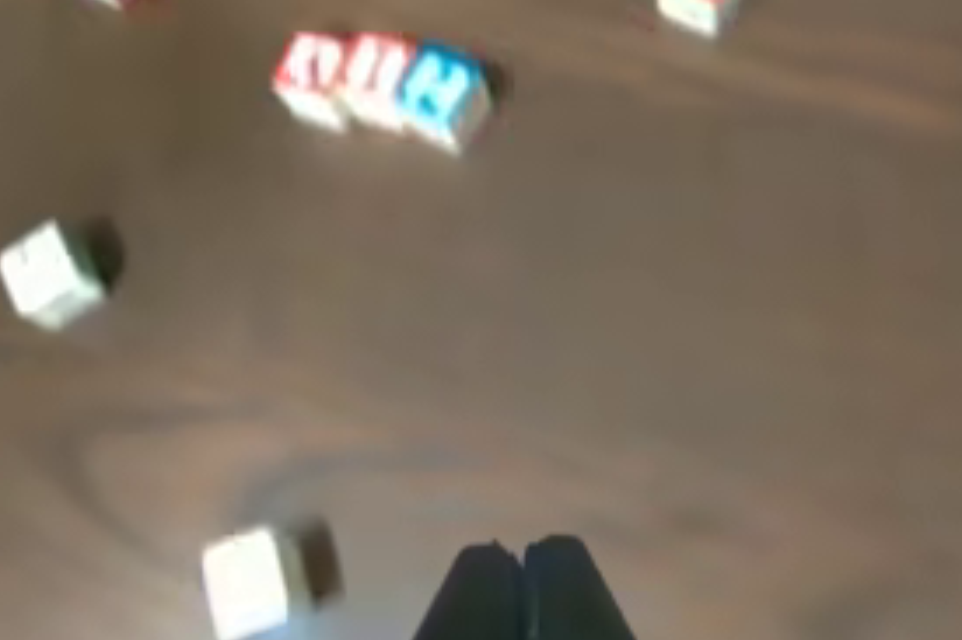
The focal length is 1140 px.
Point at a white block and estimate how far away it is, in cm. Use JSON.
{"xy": [50, 278], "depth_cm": 50.8}
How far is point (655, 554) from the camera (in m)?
0.440
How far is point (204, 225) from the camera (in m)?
0.538
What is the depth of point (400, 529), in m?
0.463
